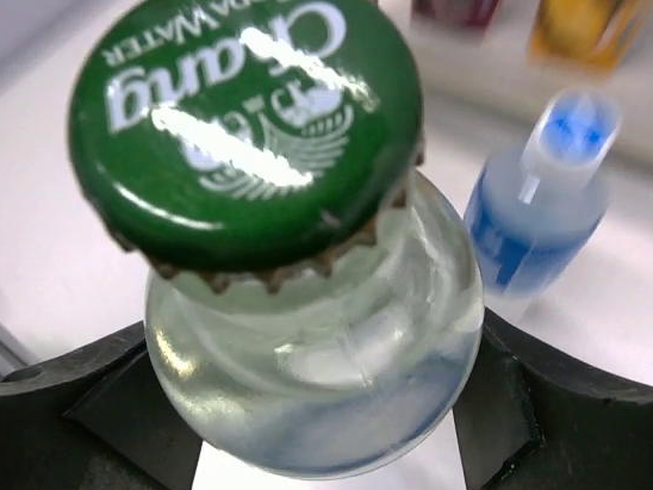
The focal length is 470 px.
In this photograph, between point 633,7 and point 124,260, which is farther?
point 124,260

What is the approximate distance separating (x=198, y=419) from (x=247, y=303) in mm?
33

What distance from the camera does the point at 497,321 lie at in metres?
0.11

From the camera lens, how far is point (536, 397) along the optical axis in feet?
0.23

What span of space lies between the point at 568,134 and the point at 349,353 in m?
0.15

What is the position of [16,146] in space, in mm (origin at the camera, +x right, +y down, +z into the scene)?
(-314, -100, 483)

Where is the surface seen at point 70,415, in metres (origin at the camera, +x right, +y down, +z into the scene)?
(-0.038, 0.025, 0.071)

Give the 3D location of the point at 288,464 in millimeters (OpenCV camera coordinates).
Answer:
(-7, 40, 86)

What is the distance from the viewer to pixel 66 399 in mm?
70

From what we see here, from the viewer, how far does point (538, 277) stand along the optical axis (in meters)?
0.24

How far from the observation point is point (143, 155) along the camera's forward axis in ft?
0.18

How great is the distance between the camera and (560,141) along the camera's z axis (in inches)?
7.14

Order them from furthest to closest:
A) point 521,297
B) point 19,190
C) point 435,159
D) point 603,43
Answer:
1. point 19,190
2. point 435,159
3. point 603,43
4. point 521,297

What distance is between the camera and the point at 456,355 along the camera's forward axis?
0.09 meters

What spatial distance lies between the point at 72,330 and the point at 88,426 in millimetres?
359

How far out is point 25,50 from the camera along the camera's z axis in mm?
542

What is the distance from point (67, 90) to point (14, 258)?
0.647 ft

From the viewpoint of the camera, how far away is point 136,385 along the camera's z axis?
92 mm

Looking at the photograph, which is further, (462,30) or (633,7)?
(462,30)

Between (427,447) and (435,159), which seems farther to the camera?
(435,159)

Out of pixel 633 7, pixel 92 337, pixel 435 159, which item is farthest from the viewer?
pixel 435 159

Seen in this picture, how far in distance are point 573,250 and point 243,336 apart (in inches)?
7.70

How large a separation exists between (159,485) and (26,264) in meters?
0.39
